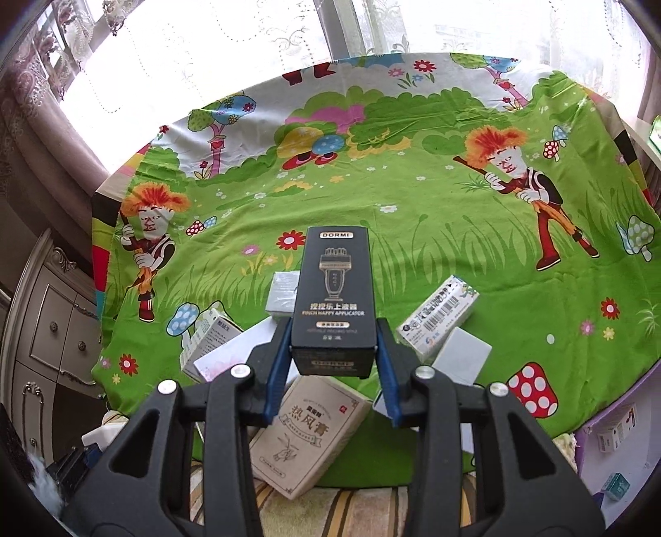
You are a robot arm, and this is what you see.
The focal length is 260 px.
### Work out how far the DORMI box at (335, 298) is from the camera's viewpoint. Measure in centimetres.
11.9 centimetres

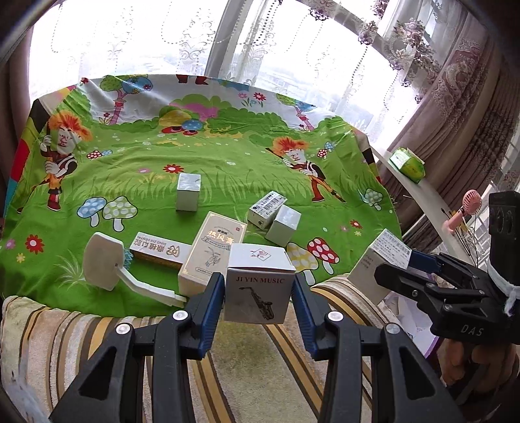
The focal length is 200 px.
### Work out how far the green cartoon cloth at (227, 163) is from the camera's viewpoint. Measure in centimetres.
41.6 centimetres

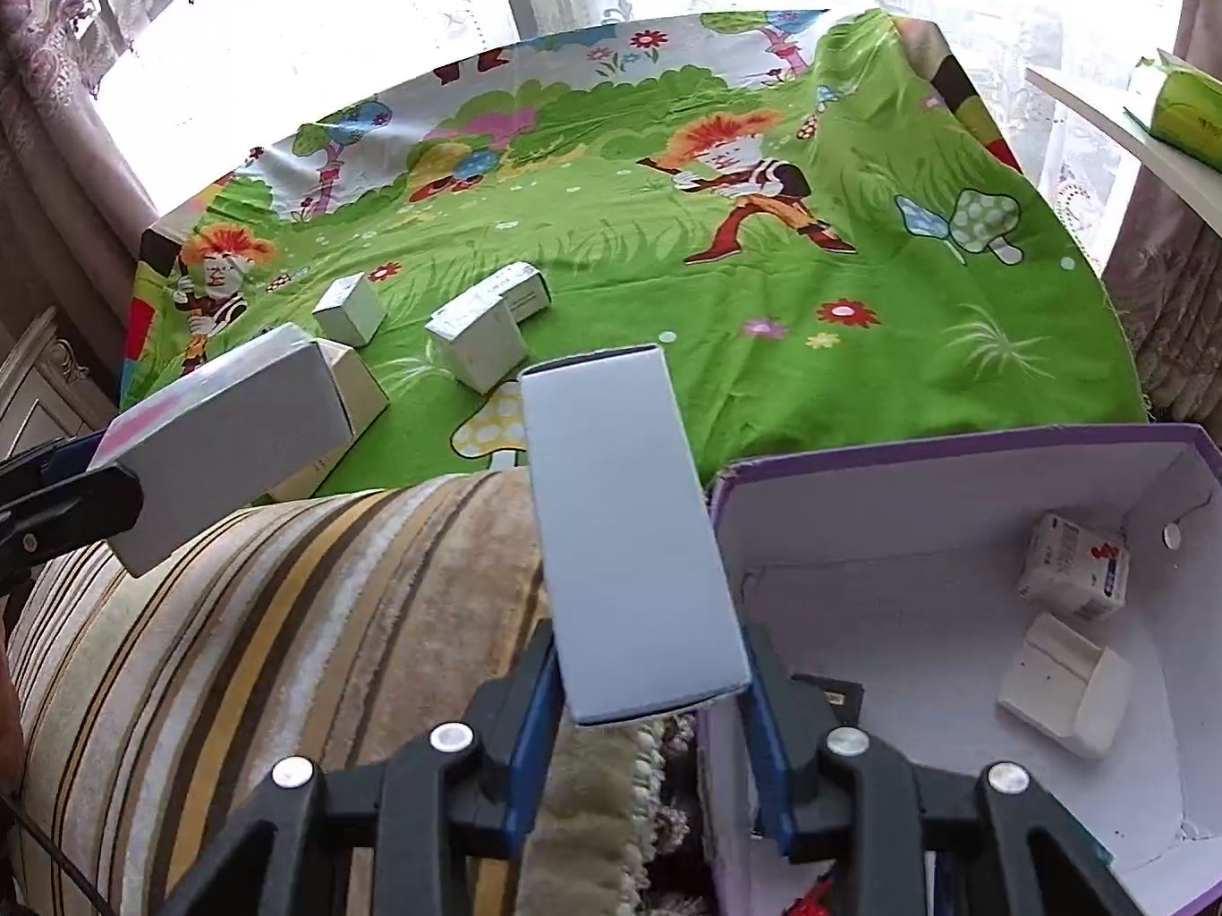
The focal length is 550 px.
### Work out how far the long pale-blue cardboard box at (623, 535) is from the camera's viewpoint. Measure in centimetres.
11.2 centimetres

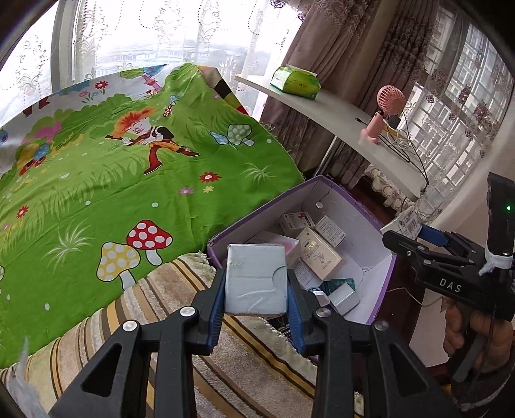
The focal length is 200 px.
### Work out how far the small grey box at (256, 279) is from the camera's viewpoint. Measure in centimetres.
10.5 centimetres

